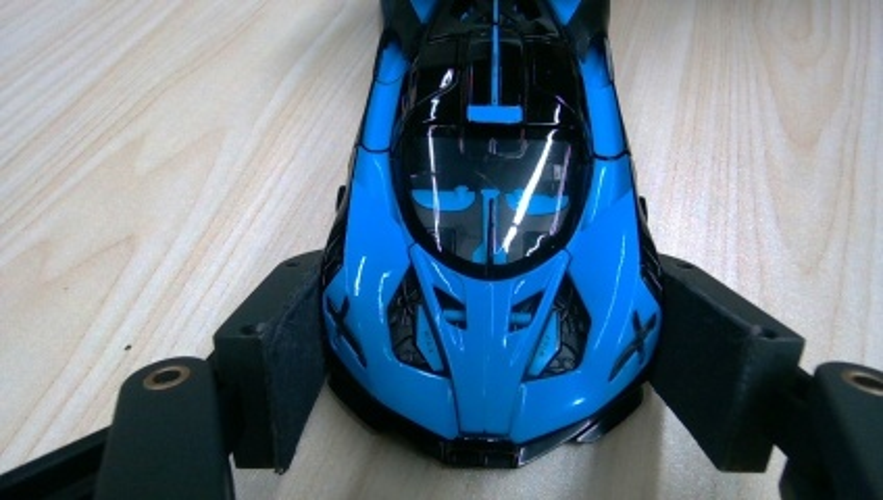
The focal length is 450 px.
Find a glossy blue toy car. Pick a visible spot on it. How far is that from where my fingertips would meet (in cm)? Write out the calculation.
Where the fingertips would meet: at (480, 280), depth ≈ 11.4 cm
Glossy blue toy car: at (492, 290), depth ≈ 7.7 cm
Forward = object depth − fingertip depth = 7.7 − 11.4 = -3.7 cm
Right of the fingertips ≈ -0.1 cm
Down from the fingertips ≈ -0.1 cm
Total distance = √(forward² + right² + down²) = √((-3.7)² + (-0.1)² + (-0.1)²) = 3.7 cm
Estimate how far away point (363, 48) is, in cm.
15.7
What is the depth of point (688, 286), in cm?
7.5
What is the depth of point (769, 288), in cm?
11.0
